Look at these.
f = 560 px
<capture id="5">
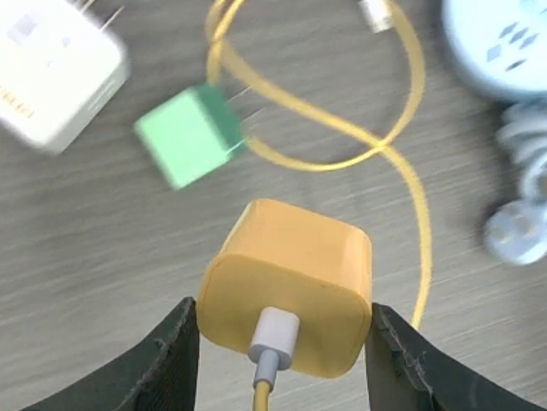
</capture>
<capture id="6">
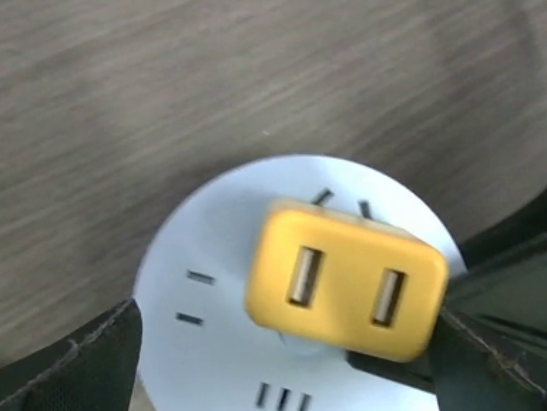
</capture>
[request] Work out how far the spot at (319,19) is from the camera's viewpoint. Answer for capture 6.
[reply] Roughly 21.0 cm.
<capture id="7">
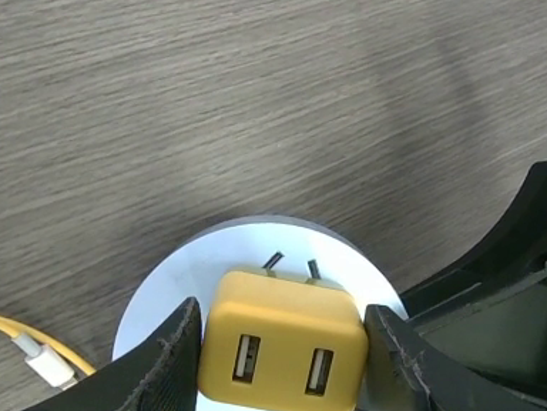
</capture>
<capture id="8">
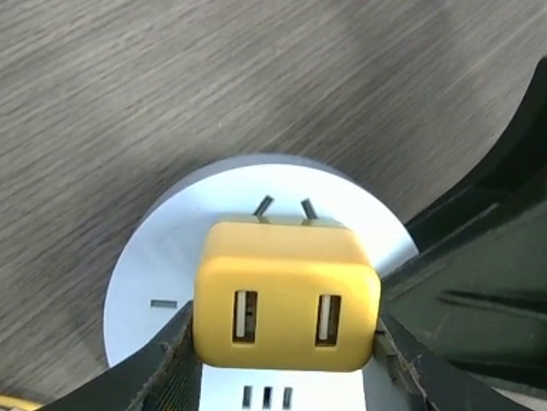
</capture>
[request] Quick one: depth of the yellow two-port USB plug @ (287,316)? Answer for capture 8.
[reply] Roughly 12.2 cm.
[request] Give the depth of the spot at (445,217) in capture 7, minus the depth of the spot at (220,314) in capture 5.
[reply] 13.2 cm.
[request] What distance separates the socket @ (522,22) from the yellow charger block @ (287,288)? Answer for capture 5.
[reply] Roughly 25.0 cm.
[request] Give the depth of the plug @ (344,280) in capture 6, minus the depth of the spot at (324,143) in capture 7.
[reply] -12.8 cm.
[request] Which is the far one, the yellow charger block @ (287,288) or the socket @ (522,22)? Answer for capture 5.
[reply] The socket.
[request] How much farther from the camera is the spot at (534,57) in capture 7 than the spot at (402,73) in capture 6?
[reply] 7.4 cm.
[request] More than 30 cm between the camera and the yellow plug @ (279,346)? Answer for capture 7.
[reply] Nope.
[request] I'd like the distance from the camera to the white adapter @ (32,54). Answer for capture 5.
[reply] Roughly 24.4 cm.
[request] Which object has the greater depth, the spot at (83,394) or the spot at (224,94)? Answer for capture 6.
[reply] The spot at (224,94).
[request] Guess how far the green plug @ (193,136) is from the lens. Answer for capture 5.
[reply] Roughly 28.6 cm.
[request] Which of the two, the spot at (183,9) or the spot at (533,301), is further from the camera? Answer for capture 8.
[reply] The spot at (183,9).
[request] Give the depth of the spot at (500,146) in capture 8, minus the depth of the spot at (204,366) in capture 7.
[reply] 6.5 cm.
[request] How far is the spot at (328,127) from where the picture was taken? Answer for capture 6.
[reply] Roughly 21.1 cm.
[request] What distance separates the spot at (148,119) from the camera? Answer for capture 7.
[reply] Roughly 21.2 cm.
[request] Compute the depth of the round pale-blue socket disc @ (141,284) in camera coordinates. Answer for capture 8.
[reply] Roughly 16.4 cm.
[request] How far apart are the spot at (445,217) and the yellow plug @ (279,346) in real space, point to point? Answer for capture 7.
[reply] Roughly 16.1 cm.
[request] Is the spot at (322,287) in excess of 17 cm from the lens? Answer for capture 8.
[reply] Nope.
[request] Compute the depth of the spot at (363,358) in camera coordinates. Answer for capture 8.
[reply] Roughly 12.5 cm.
